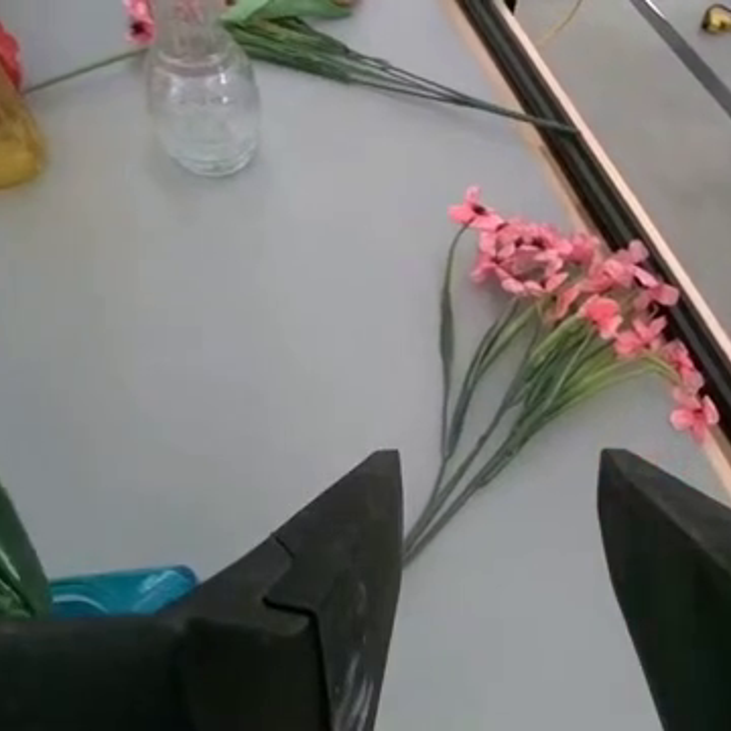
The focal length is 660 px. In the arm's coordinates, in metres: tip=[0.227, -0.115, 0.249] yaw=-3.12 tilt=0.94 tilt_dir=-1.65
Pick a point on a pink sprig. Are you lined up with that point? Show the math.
Pink sprig: pixel (571, 323)
Going straight down, the gripper lands at: (385, 683)
Gap right in the image ≈ 0.108 m
Gap up in the image ≈ 0.211 m
Image right, in the arm's axes = (cos(yaw), sin(yaw)) = (cos(-3.12), sin(-3.12)) = (-1.000, -0.022)
Image up, in the arm's axes = (-sin(yaw), cos(yaw)) = (0.022, -1.000)
Move = gap right × image right + gap up × image up = 0.108 × (-1.000, -0.022) + 0.211 × (0.022, -1.000) = (-0.103, -0.213) m
Goal = tip + move = (0.227, -0.115) + (-0.103, -0.213) = (0.124, -0.328) m
Distance to move = √((-0.103)² + (-0.213)²) = 0.237 m
Lined up (within 0.02 m)? 0.237 ≥ 0.02, so no
